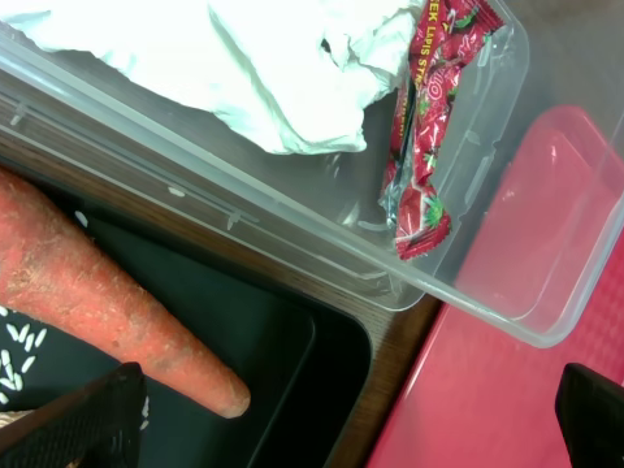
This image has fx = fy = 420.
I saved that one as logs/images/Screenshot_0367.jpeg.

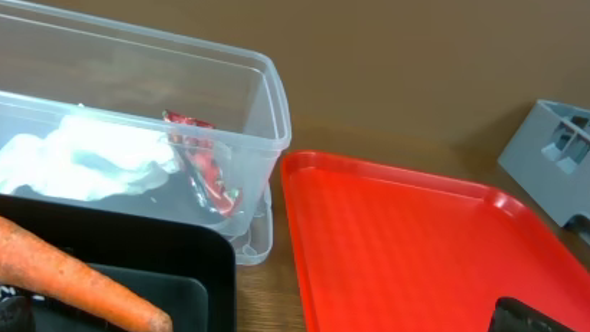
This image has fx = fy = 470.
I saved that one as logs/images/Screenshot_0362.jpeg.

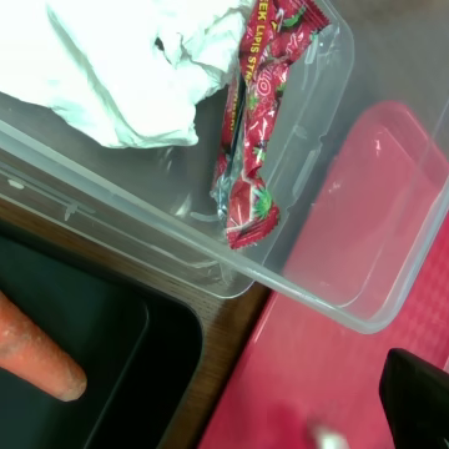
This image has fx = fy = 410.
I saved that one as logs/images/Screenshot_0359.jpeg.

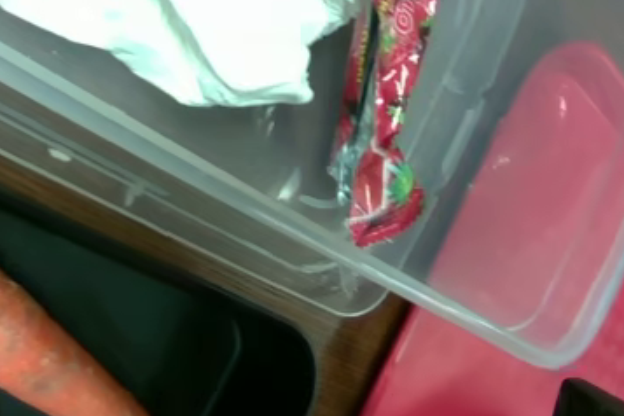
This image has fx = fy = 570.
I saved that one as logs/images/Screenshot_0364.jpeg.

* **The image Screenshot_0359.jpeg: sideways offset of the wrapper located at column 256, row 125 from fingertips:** 36 millimetres right
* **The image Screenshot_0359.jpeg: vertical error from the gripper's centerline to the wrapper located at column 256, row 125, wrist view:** 26 millimetres up
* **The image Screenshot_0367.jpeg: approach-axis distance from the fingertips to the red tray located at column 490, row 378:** 156 millimetres
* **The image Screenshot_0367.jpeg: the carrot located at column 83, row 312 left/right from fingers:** 90 millimetres left
